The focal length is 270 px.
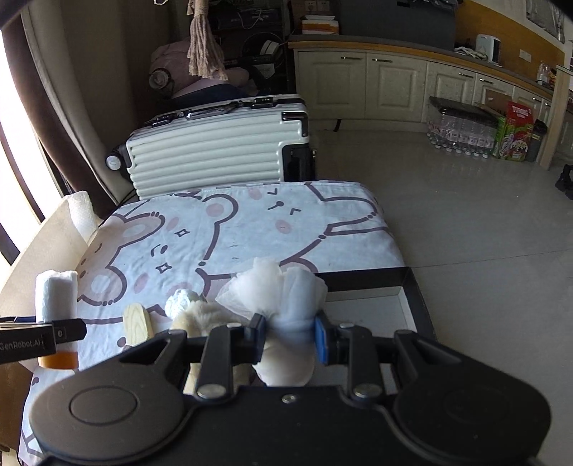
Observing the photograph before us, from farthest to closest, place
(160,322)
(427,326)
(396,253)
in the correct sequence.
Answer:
(396,253)
(160,322)
(427,326)

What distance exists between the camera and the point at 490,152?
3.675ft

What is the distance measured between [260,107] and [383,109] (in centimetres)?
100.1

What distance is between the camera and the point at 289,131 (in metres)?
0.57

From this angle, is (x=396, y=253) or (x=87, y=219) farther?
(x=87, y=219)

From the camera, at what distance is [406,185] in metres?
0.95

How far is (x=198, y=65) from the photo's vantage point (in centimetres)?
40.7

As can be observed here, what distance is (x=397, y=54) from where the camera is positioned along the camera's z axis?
103.3 centimetres

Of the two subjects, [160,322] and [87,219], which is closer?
[160,322]

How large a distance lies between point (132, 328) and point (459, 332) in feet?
2.20

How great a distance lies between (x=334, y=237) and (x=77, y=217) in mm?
646

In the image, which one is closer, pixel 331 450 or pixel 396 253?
pixel 331 450

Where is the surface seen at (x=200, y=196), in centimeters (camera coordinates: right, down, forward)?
(-22.8, -12.9, 63.1)

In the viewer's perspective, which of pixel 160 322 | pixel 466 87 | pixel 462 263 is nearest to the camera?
pixel 160 322

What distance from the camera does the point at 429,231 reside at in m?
0.76

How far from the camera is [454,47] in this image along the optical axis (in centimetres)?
109.1

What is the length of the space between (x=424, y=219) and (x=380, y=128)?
813 millimetres

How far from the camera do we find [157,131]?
1.825 ft

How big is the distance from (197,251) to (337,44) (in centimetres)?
120.5

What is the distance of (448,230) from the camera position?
75.4 cm

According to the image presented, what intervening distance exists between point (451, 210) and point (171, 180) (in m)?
0.91

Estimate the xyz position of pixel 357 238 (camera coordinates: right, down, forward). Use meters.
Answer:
(0.125, -0.018, 0.498)

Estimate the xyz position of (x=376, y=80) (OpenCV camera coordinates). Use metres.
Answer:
(0.447, -0.882, 1.158)
